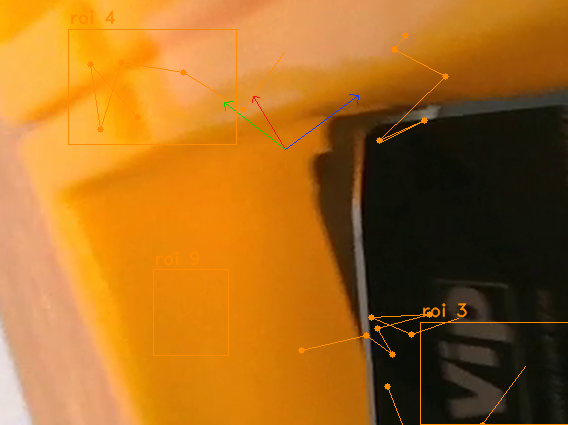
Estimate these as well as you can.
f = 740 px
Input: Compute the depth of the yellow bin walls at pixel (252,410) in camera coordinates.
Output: about 12.7 centimetres
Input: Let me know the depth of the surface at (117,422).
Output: about 32.9 centimetres
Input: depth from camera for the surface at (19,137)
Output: about 11.3 centimetres
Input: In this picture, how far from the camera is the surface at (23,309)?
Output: about 37.0 centimetres
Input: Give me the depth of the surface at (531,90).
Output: about 9.6 centimetres
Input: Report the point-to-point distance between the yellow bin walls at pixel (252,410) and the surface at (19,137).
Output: about 5.7 centimetres
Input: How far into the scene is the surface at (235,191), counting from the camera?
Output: about 12.5 centimetres
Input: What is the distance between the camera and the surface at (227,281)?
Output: about 12.4 centimetres
